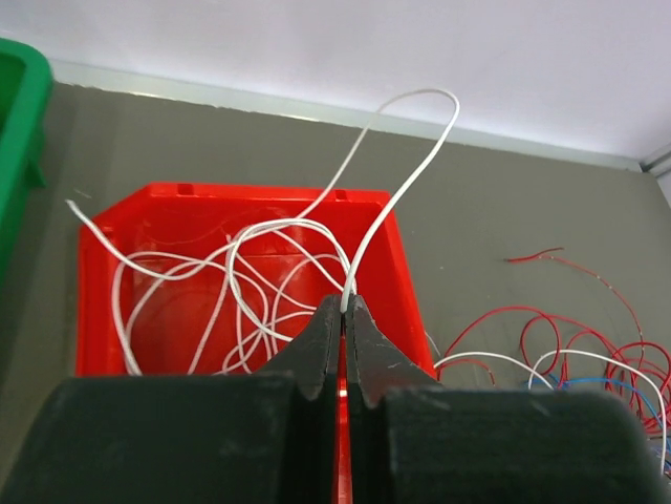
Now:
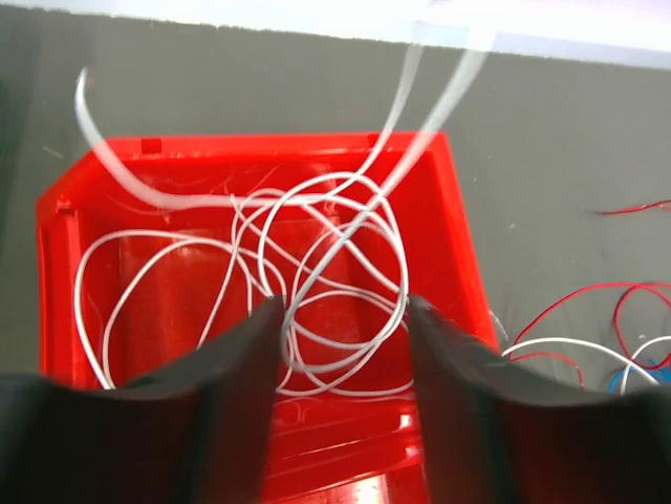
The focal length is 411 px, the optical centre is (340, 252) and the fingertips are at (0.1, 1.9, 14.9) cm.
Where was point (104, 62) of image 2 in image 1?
[127, 129]
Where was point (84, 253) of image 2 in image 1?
[117, 267]
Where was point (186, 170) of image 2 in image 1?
[206, 208]
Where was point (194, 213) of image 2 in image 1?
[201, 242]
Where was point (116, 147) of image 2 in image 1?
[160, 188]
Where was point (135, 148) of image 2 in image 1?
[173, 190]
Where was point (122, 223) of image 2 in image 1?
[144, 246]
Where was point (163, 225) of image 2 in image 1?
[175, 250]
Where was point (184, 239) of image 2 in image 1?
[189, 261]
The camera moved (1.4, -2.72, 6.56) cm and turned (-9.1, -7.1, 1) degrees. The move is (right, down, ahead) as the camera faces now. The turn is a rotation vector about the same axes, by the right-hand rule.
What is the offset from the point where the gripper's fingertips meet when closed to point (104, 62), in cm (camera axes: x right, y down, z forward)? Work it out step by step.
In image 1: (127, 129)
Lens distortion: small
Corrected for the turn = (127, 129) rotated by (9.1, 7.1, -1) degrees = (175, 66)
Shift in x = 175 − 104 = 71 px
Pixels from centre = 175 − 340 = -165 px
Depth = (focal length × move right − pixels from centre × move ahead) ÷ shift = (411 × 1.4 − (-165) × 6.56) ÷ 71 = (575.4 − (-1082.4)) ÷ 71 = 1657.8 ÷ 71 = 23.3 cm
Right of the camera ≈ -13.6 cm
Down from the camera ≈ -11.0 cm
Offset = (right, down, depth) − fingertips = (-13.6, -11.0, 23.3) − (0.1, 1.9, 14.9) = (-13.7, -12.9, 8.4) cm
Between the fingers? no
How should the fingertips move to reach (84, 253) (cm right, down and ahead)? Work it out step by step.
In image 1: (117, 267)
Lens distortion: small
Corrected for the turn = (117, 267) rotated by (9.1, 7.1, -1) degrees = (178, 206)
Shift in x = 178 − 84 = 94 px
Pixels from centre = 178 − 340 = -162 px
Depth = (focal length × move right − pixels from centre × move ahead) ÷ shift = (411 × 1.4 − (-162) × 6.56) ÷ 94 = (575.4 − (-1062.72)) ÷ 94 = 1638.12 ÷ 94 = 17.4 cm
Right of the camera ≈ -11.0 cm
Down from the camera ≈ 0.0 cm
Offset = (right, down, depth) − fingertips = (-11.0, 0.0, 17.4) − (0.1, 1.9, 14.9) = (-11.1, -1.9, 2.5) cm
Between the fingers? no
